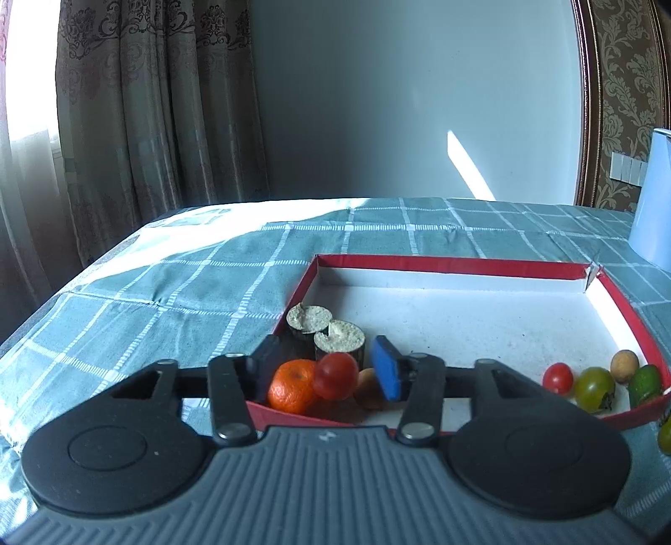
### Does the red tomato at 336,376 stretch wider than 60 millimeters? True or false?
False.

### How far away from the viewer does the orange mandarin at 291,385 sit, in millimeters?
I'd say 170 millimeters.

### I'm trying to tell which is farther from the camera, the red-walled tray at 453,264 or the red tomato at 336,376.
The red-walled tray is the more distant one.

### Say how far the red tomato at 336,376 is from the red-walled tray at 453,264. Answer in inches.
7.3 inches or so.

